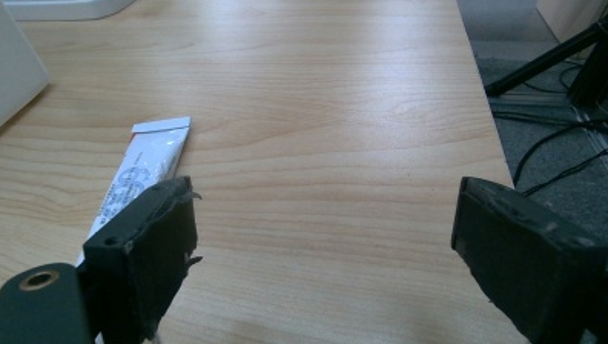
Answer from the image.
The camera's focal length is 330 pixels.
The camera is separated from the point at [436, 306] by 114 mm.
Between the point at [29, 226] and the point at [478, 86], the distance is 250 mm.
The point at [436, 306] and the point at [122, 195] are 127 mm apart.
